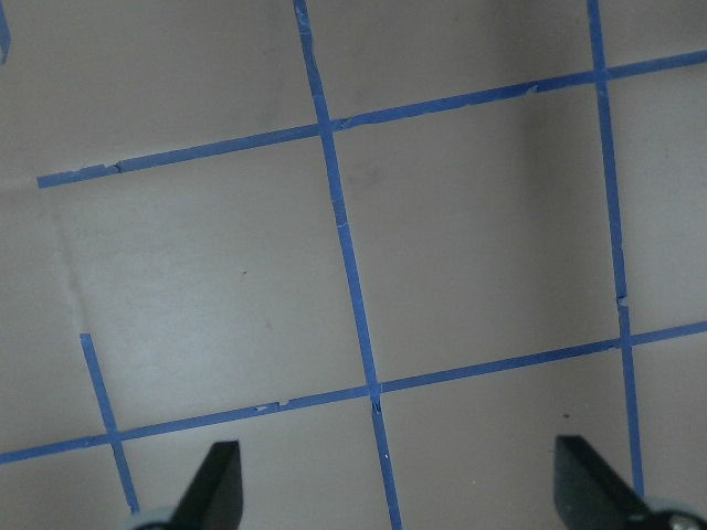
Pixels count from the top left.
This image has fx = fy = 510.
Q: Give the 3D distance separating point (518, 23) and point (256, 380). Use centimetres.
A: 38.5 centimetres
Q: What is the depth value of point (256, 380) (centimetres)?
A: 47.5 centimetres
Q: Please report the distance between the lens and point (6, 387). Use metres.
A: 0.470 metres
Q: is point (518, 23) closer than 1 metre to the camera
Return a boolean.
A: True
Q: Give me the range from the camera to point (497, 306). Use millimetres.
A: 468 millimetres
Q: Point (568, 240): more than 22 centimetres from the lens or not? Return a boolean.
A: True
